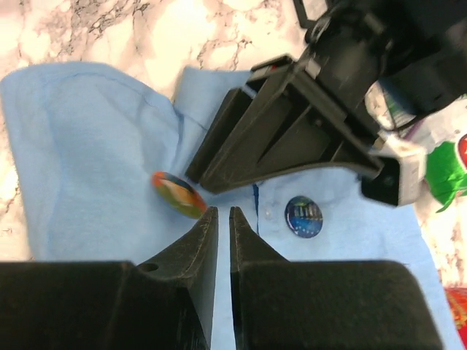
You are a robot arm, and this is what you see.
Query: With respect to the orange-rimmed round badge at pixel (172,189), does a rightward slide of the gripper in the camera image move it toward it or away from it?
Result: Away from it.
Query: In the camera image, if the gripper moves a little to the right, is it moving toward or away from the orange-rimmed round badge?
Result: Away from.
